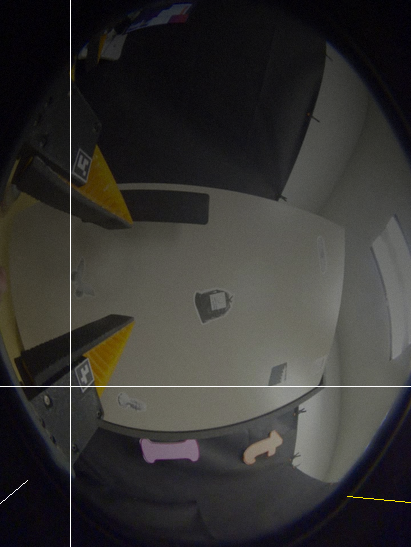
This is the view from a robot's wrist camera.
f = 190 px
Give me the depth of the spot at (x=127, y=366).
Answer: 196 mm
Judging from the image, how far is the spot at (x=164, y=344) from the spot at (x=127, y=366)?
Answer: 66 mm
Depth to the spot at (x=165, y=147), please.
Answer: 719 mm
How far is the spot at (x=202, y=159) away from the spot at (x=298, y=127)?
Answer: 639 mm
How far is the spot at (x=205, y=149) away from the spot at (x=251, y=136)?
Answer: 319 mm
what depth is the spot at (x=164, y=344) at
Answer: 210 mm
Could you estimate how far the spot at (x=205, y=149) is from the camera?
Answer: 797 mm
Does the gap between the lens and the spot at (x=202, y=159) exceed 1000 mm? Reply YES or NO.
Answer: NO
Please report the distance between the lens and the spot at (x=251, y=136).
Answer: 785 mm
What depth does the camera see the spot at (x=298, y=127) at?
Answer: 629 mm
